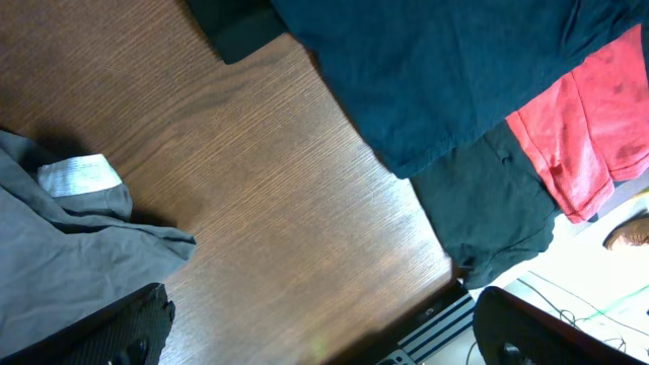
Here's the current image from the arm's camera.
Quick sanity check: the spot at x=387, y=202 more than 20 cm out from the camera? Yes
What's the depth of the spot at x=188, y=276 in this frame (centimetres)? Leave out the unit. 30.6
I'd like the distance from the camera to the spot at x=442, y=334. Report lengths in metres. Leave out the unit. 0.381
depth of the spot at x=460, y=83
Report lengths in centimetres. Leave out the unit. 26.8
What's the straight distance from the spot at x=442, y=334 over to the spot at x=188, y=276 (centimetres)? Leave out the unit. 29.0
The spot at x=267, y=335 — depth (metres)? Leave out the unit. 0.355
